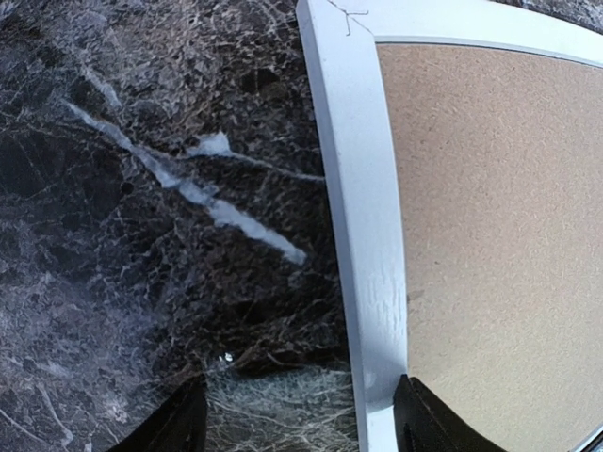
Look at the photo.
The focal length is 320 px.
shallower of the point at column 245, row 173 and the point at column 474, row 364	The point at column 245, row 173
the point at column 383, row 424 distance from lens	104 mm
the point at column 216, row 343 camera depth	96 mm
the point at column 36, row 163 distance to camera	75 mm
the point at column 474, row 364 ↔ the point at column 245, row 173 distance	115 mm
the point at column 160, row 378 distance from lens	96 mm
the point at column 289, row 272 depth	95 mm
